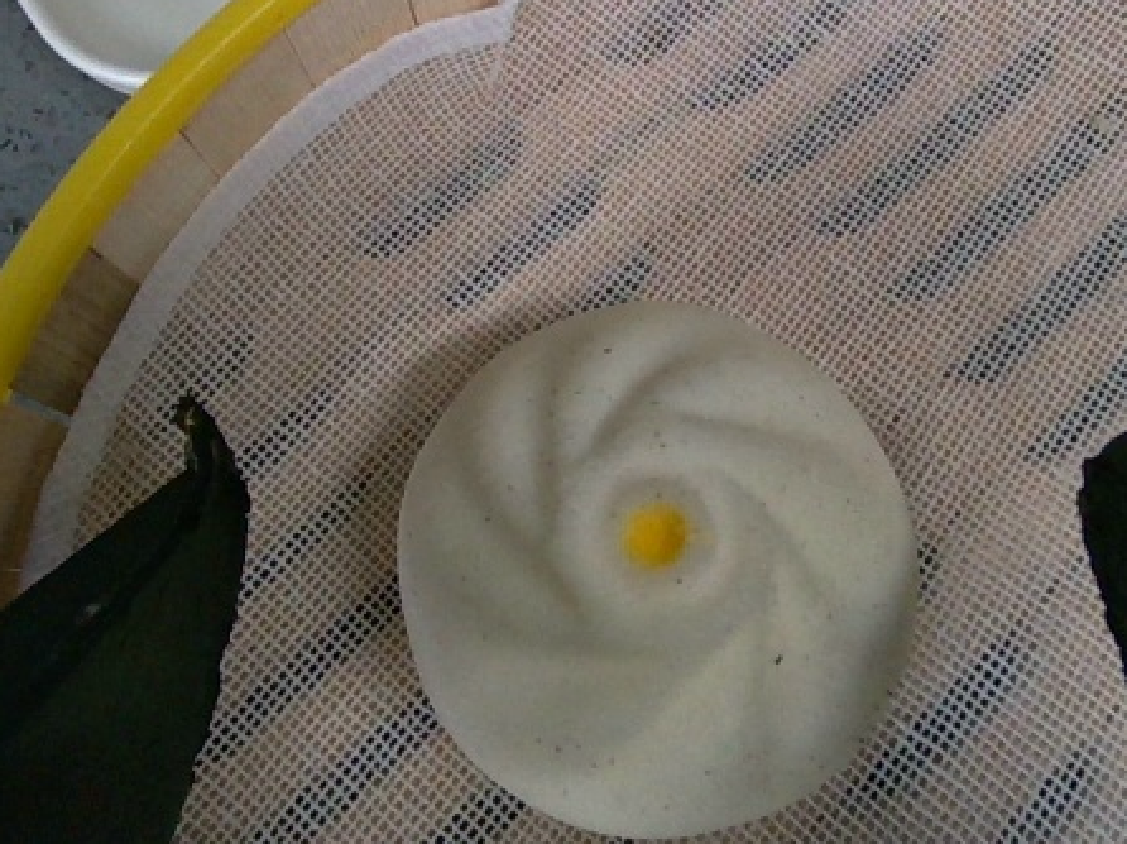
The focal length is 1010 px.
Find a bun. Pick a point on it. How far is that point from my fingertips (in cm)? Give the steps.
Where the fingertips would meet: at (649, 487), depth ≈ 10.2 cm
Bun: at (653, 602), depth ≈ 9.3 cm
Ahead = object depth - fingertip depth = 9.3 - 10.2 = -0.9 cm
Right of the fingertips ≈ 0.0 cm
Down from the fingertips ≈ 0.9 cm
Straight-line distance = √(ahead² + right² + down²) = √((-0.9)² + 0.0² + 0.9²) = 1.3 cm
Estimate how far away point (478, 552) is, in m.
0.10
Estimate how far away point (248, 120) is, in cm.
12.0
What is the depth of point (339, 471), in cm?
12.7
